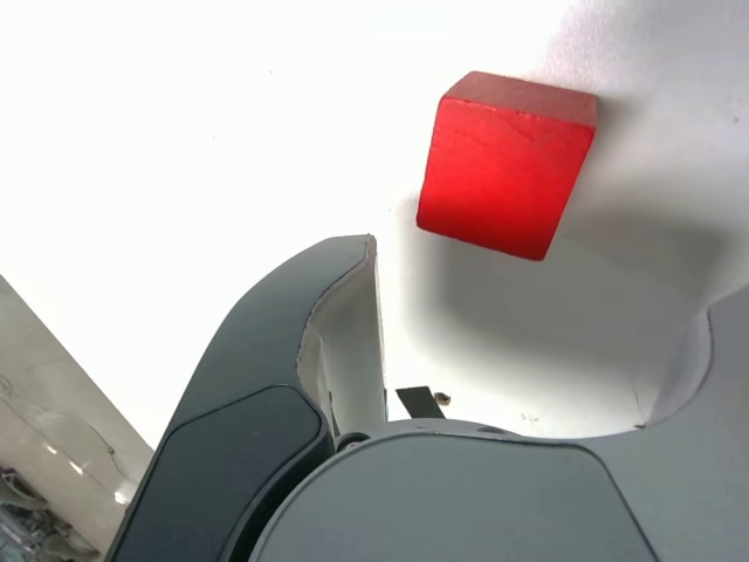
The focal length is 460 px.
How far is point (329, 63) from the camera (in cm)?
16.5
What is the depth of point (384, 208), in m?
0.189
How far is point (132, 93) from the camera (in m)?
0.204
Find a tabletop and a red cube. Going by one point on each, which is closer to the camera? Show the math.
Tabletop: at (177, 152), depth: about 21.3 cm
Red cube: at (507, 163), depth: about 12.1 cm
Compare the depths: 12.1 < 21.3
Closer to the camera: red cube
